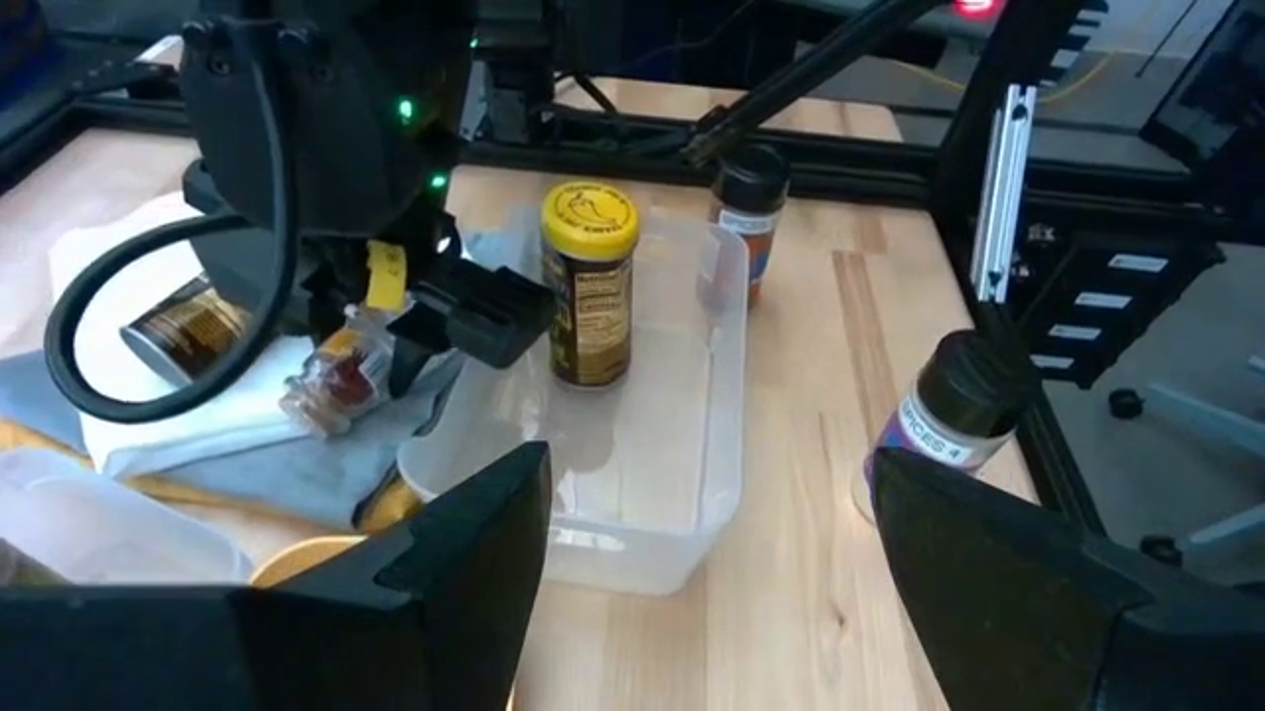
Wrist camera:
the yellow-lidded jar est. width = 4 cm
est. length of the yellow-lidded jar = 12 cm
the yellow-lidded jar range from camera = 32 cm
